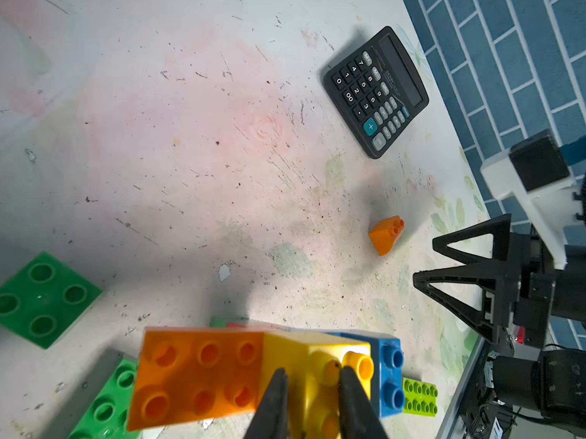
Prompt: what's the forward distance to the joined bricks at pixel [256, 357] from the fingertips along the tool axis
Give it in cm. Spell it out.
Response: One centimetre

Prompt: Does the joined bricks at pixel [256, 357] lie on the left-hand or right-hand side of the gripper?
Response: Left

